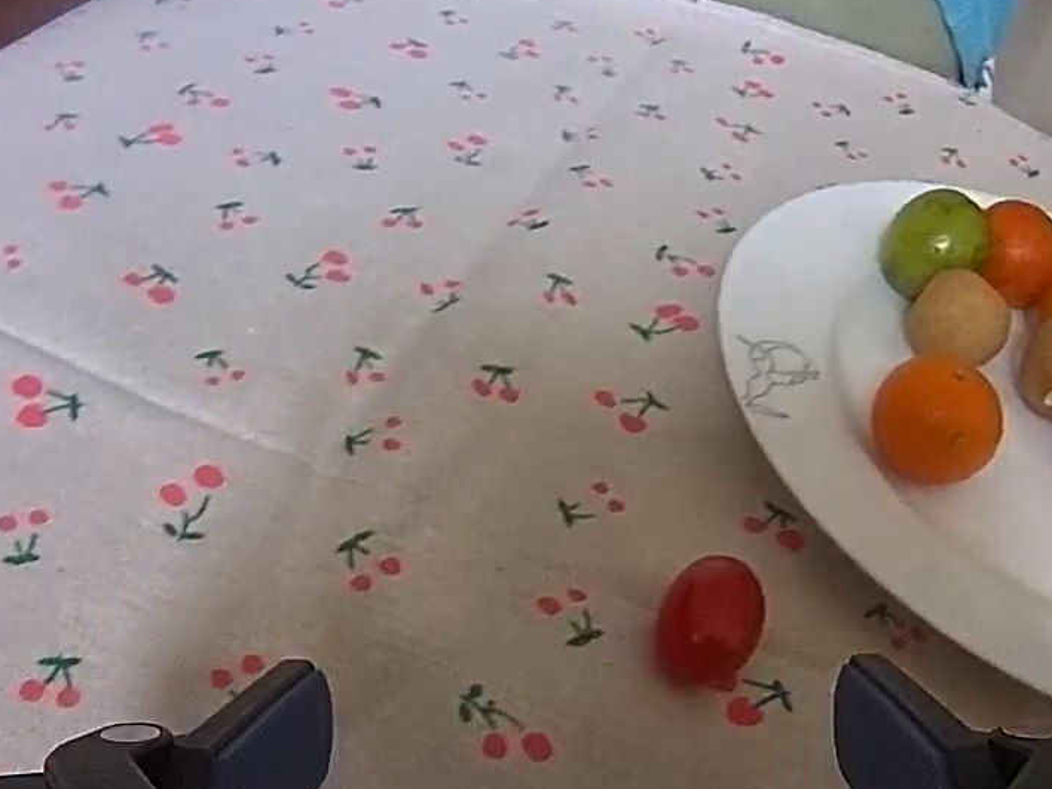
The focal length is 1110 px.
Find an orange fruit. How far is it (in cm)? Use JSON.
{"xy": [932, 412], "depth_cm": 23.5}
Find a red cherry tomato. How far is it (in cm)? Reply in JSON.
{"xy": [709, 620], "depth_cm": 19.4}
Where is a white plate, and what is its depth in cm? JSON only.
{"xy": [1031, 566], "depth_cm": 23.1}
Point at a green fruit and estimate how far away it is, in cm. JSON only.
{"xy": [941, 232], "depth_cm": 28.9}
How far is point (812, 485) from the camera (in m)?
0.223
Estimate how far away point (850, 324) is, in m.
0.284
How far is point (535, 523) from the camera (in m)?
0.221
